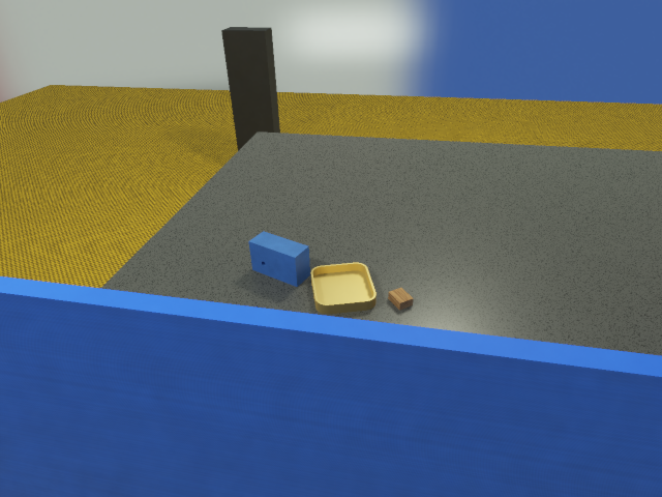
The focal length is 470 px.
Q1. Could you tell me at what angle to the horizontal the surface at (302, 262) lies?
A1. 90 degrees

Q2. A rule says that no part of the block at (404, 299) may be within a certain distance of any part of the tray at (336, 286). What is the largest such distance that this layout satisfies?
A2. 2.6 centimetres

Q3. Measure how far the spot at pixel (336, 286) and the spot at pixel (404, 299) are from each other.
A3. 14.4 centimetres

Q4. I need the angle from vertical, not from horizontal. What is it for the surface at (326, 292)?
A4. 90 degrees

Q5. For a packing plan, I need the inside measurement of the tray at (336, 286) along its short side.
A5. 10.9 centimetres

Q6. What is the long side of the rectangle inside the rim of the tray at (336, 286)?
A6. 12.2 centimetres

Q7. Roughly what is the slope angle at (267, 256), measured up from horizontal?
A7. 89 degrees

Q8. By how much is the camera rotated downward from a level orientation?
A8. 33 degrees

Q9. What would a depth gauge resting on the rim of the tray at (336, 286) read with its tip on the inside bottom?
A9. 1.8 centimetres

